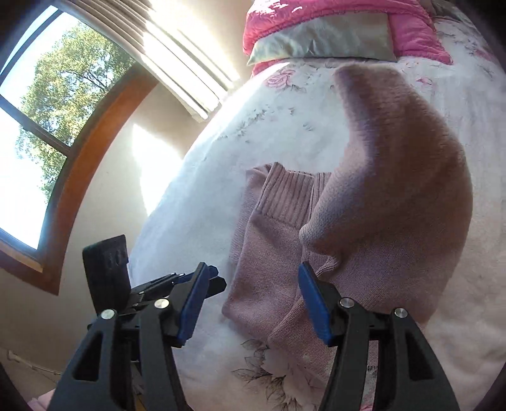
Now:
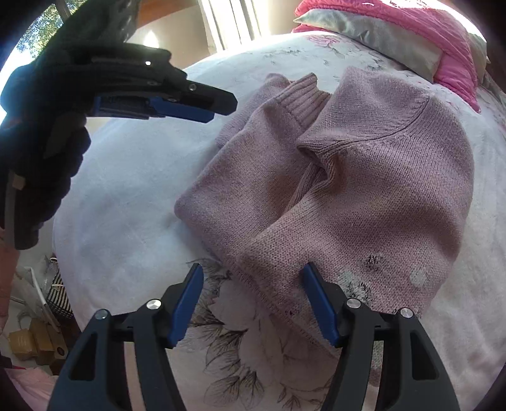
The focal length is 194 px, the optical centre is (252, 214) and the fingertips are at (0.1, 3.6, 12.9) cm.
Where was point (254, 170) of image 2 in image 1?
[265, 278]
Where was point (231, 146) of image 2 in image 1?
[242, 266]
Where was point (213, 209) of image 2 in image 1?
[246, 312]
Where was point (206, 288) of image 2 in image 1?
[257, 356]
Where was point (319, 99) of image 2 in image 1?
[292, 183]
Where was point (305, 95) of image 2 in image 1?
[279, 189]
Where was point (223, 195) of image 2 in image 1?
[250, 302]
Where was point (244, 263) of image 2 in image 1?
[273, 343]
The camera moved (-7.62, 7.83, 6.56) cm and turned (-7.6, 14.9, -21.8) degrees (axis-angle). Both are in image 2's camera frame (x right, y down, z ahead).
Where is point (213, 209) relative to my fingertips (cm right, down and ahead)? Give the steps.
In image 1: (246, 312)
Lens distortion: too large to triangulate
Estimated depth ≈ 15.8 cm
Right of the camera ≈ -3.3 cm
Down from the camera ≈ -0.5 cm
Offset = (right, down, depth) − fingertips = (-3.3, -0.5, 15.8) − (0.1, 3.6, 12.9) = (-3.4, -4.1, 2.9) cm
Would closing now pinch that exact spot? no
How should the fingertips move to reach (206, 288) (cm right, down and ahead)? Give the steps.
In image 1: (257, 356)
Lens distortion: too large to triangulate
Estimated depth ≈ 14.7 cm
Right of the camera ≈ -3.7 cm
Down from the camera ≈ 6.0 cm
Offset = (right, down, depth) − fingertips = (-3.7, 6.0, 14.7) − (0.1, 3.6, 12.9) = (-3.8, 2.4, 1.8) cm
Would closing now pinch that exact spot? no
